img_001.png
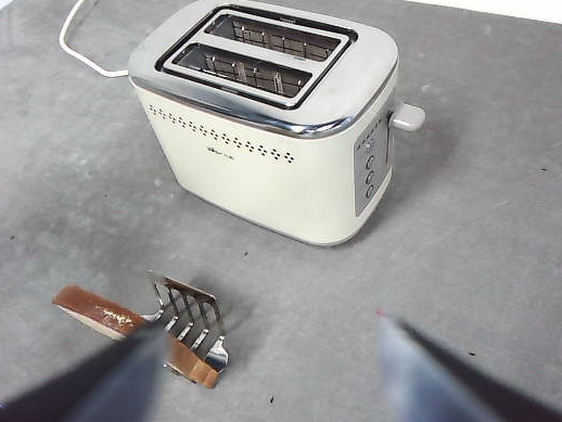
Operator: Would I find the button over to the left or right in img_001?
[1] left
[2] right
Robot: [2] right
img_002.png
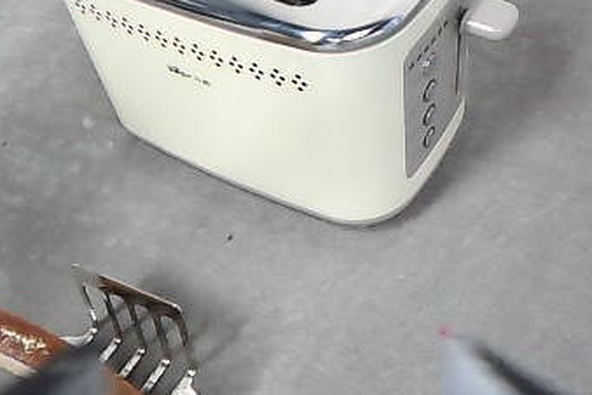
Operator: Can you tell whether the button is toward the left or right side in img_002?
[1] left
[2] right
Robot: [2] right
